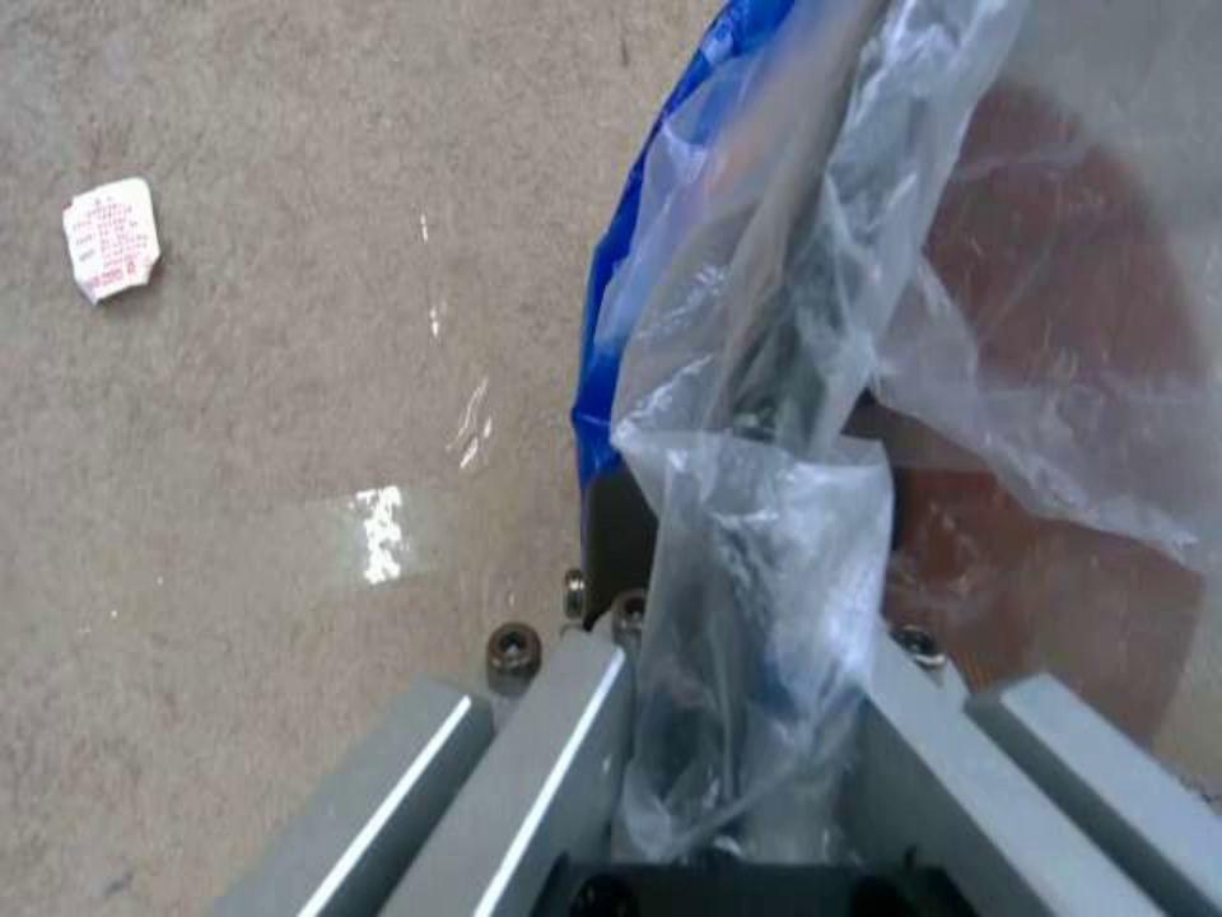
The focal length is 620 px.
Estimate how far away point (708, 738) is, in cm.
8.7
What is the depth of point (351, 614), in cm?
37.3
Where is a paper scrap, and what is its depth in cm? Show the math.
Position in the image: (108, 220)
Endpoints: (69, 250), (155, 231)
Apparent size = √((155 − 69)² + (250 − 231)²) = 88 px
Real size ≈ 4.7 cm
Depth = focal length × real size / apparent size = 620 × 4.7 / 88 = 33.1 cm
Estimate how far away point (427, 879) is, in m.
0.063
